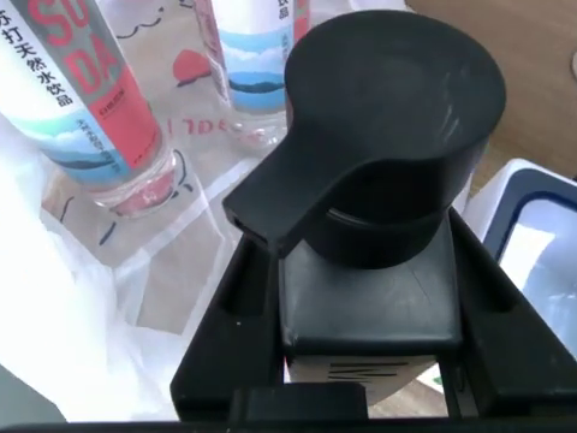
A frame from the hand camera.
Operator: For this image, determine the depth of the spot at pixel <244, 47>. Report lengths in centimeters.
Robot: Approximately 18.4 cm.
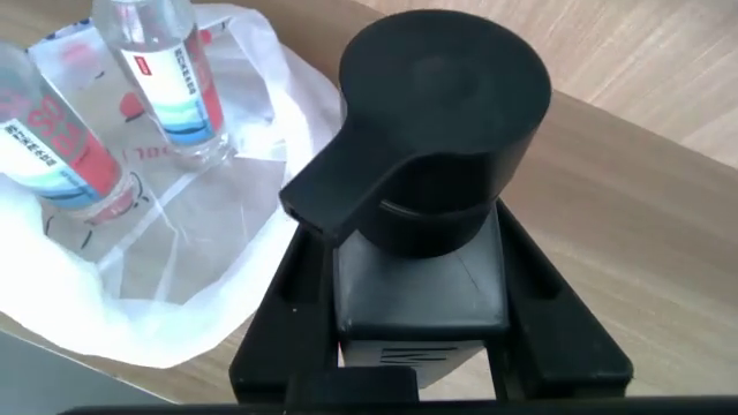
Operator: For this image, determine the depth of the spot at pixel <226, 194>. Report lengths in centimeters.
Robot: Approximately 35.6 cm.
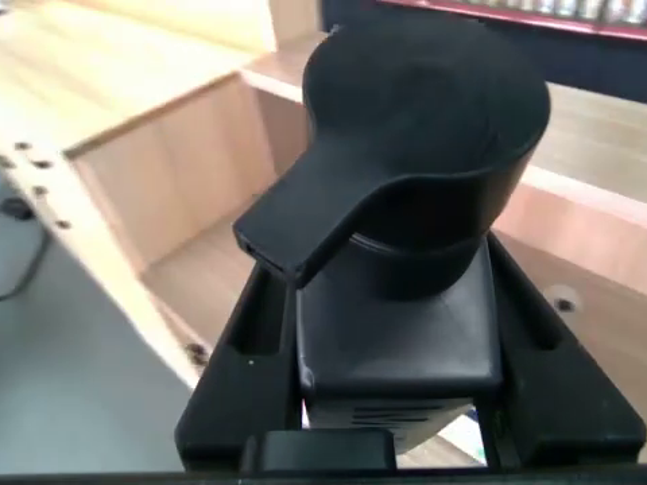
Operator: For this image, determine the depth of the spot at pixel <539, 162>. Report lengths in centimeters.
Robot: Approximately 42.9 cm.
